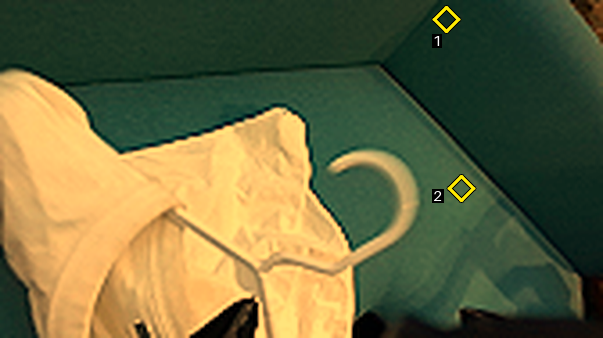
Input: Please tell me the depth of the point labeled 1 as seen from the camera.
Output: Around 0.705 m.
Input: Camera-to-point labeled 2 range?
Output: Around 0.784 m.
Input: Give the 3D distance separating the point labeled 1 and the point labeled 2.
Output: Around 0.389 m.
